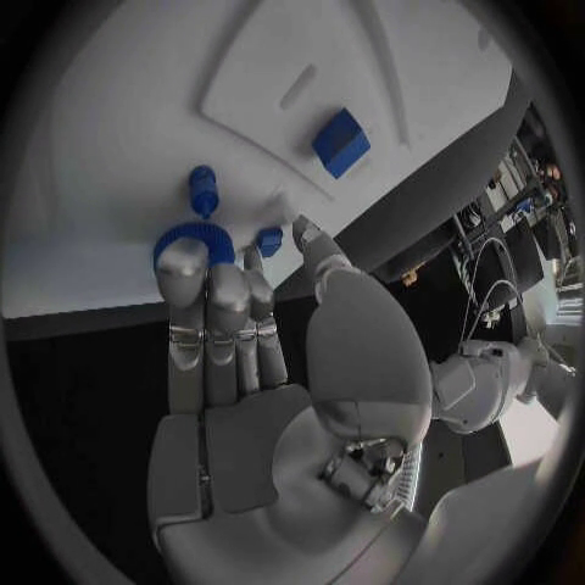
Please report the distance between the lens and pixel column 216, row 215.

It's roughly 0.101 metres from the lens.

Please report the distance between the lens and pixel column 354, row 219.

It's roughly 0.182 metres from the lens.

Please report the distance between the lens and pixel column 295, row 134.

It's roughly 0.066 metres from the lens.

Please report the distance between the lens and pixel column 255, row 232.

It's roughly 0.135 metres from the lens.

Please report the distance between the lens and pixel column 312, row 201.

It's roughly 0.128 metres from the lens.

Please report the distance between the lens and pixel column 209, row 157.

It's roughly 0.067 metres from the lens.

